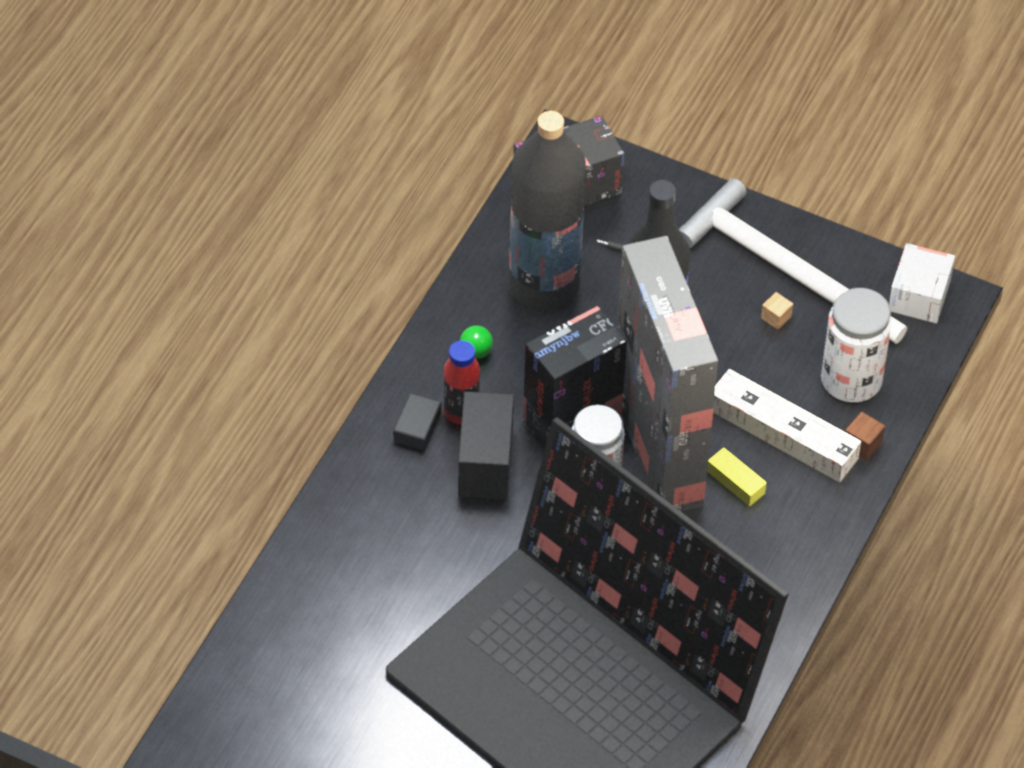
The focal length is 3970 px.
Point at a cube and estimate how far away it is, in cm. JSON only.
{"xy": [776, 310], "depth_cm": 485.8}
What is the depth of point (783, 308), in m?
4.860
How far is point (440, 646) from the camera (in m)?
4.581
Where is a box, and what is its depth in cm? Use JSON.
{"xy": [485, 445], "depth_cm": 467.4}
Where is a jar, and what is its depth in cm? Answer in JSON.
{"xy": [856, 345], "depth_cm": 471.2}
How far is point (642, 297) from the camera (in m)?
4.536
